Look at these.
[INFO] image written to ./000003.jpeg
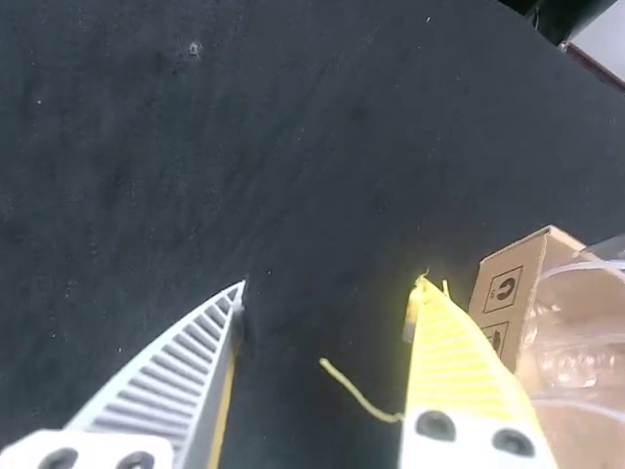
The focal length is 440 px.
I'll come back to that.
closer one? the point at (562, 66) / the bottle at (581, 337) It's the bottle at (581, 337).
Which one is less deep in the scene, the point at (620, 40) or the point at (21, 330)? Looks like the point at (21, 330).
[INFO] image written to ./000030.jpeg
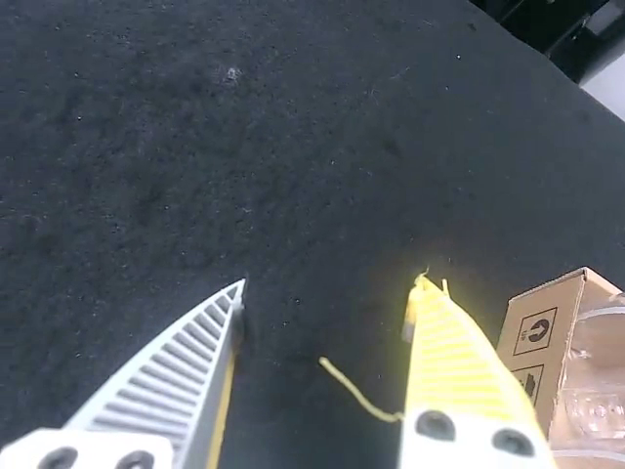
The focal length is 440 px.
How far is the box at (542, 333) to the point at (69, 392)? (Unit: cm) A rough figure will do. approx 21 centimeters
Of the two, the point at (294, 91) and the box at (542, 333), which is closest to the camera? The box at (542, 333), by the look of it.
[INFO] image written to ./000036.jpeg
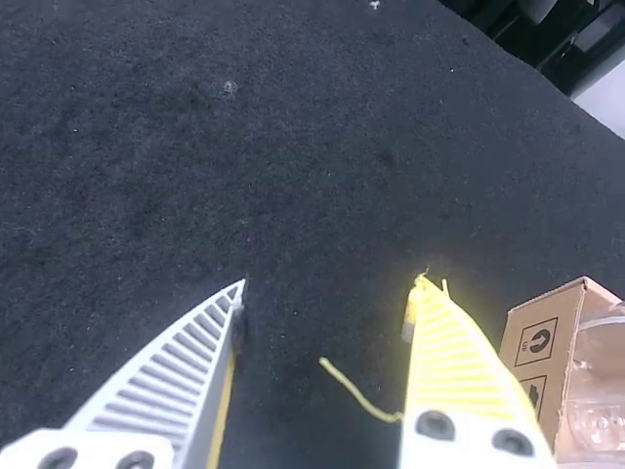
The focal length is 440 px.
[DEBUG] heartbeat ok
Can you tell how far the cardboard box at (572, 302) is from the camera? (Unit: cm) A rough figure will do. The depth is 21 centimeters.
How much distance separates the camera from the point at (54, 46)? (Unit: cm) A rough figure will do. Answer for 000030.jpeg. I'd say 24 centimeters.
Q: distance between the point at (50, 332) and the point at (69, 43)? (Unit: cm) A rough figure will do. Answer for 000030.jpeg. About 15 centimeters apart.
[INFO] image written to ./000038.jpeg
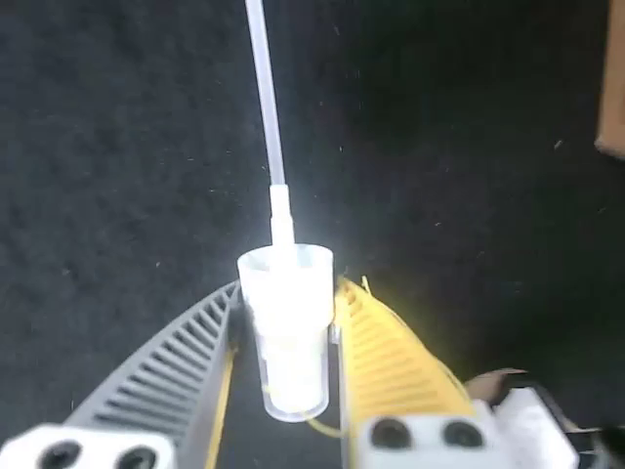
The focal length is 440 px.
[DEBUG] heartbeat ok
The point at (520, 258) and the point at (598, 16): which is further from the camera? The point at (520, 258).
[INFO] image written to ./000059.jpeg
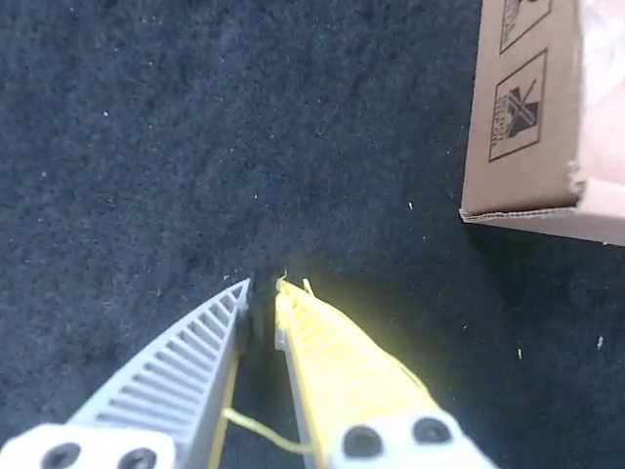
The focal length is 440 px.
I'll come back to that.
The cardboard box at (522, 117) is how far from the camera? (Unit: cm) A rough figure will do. I'd estimate 11 centimeters.
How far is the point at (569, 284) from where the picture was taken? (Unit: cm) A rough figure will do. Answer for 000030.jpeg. Maybe 22 centimeters.
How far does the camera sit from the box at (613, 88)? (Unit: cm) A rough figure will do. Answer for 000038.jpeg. Approximately 18 centimeters.
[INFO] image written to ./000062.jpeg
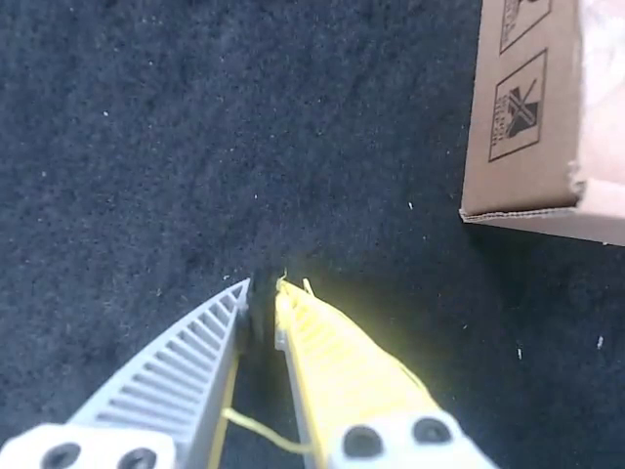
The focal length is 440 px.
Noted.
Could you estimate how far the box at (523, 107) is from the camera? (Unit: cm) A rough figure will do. Around 11 centimeters.
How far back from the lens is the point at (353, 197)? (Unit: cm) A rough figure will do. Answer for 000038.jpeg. It's about 20 centimeters away.
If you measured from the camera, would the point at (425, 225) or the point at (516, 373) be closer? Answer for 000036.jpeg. The nearer one is the point at (516, 373).
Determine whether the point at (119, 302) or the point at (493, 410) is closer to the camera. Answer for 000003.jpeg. That would be the point at (493, 410).
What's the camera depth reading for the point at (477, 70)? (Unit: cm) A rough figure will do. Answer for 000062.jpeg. The point at (477, 70) sits about 15 centimeters away.
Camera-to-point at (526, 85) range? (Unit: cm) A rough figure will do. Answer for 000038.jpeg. The point at (526, 85) sits about 18 centimeters away.
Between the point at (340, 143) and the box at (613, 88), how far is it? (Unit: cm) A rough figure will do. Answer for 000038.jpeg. About 11 centimeters.
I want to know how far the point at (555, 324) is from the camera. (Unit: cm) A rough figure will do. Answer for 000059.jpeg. That's 14 centimeters.
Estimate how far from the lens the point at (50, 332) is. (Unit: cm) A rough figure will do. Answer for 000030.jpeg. Estimated at 18 centimeters.
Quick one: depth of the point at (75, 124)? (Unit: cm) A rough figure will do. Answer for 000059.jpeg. Maybe 13 centimeters.
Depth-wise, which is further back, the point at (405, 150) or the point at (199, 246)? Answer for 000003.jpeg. The point at (405, 150) is further away.
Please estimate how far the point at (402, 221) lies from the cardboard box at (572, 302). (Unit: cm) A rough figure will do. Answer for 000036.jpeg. Somewhere around 9 centimeters.
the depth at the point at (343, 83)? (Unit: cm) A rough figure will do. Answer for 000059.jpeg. I'd estimate 14 centimeters.
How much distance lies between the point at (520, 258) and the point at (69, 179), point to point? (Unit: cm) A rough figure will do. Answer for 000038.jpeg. Around 21 centimeters.
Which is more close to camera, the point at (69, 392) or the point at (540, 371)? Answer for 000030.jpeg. Closer: the point at (69, 392)
